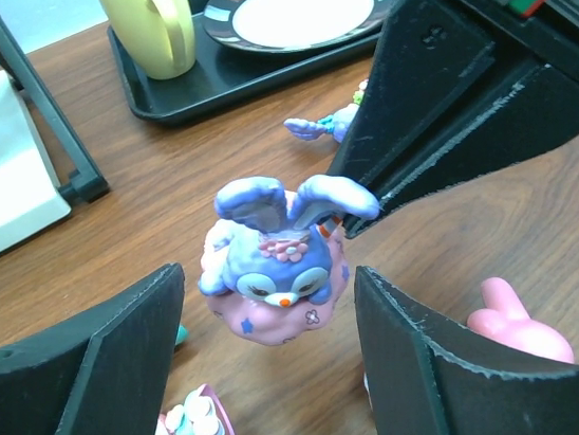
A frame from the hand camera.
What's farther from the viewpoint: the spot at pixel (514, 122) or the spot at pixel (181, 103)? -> the spot at pixel (181, 103)
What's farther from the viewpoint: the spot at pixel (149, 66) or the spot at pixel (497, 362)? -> the spot at pixel (149, 66)
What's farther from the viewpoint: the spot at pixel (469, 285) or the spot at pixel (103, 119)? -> the spot at pixel (103, 119)
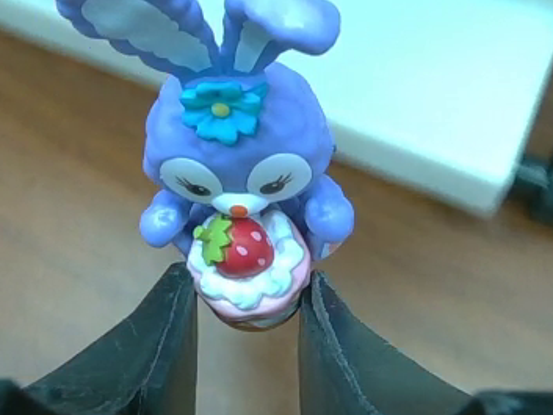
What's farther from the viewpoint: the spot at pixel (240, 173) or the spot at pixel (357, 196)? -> the spot at pixel (357, 196)
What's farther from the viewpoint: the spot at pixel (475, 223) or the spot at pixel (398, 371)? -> the spot at pixel (475, 223)
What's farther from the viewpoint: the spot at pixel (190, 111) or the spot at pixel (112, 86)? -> the spot at pixel (112, 86)
